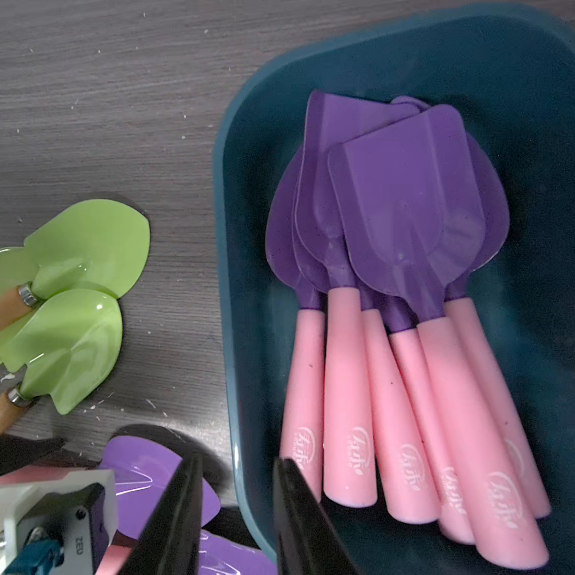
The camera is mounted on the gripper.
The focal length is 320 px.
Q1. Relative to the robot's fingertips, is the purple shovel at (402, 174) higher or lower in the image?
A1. higher

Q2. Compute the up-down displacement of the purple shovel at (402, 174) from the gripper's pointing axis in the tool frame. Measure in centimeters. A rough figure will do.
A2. up: 6

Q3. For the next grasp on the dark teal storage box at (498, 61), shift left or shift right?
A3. right

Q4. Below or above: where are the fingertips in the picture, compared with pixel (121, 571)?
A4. above

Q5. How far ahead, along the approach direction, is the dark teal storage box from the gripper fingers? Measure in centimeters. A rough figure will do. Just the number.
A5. 11

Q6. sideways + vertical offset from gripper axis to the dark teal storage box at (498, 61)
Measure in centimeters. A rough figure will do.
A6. right: 11, up: 11

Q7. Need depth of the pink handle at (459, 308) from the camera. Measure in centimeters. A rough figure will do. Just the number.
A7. 18

